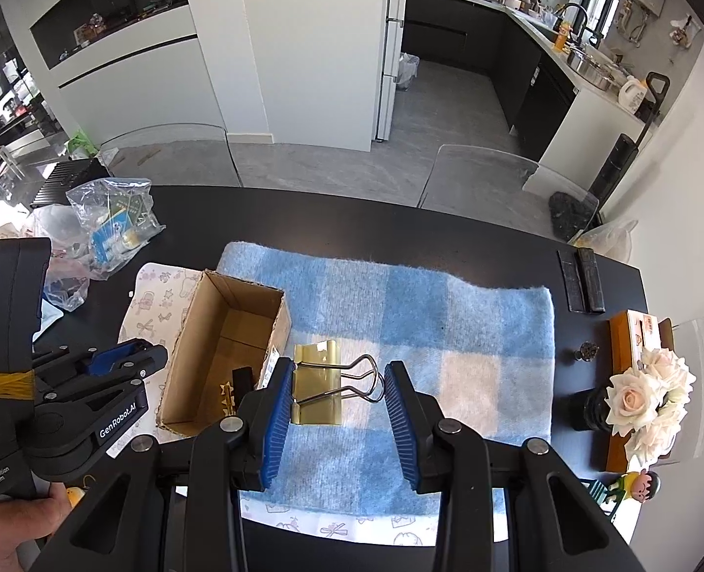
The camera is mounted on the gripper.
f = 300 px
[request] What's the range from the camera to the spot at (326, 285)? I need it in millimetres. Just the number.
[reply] 479
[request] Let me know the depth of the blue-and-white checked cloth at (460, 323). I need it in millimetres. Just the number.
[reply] 452
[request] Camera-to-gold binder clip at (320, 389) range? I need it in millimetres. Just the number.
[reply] 114
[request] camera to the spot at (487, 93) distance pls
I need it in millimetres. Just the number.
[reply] 2095
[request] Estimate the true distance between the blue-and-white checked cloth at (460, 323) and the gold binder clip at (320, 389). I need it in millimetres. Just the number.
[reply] 385
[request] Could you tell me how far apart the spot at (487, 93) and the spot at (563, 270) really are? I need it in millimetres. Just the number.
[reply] 2400
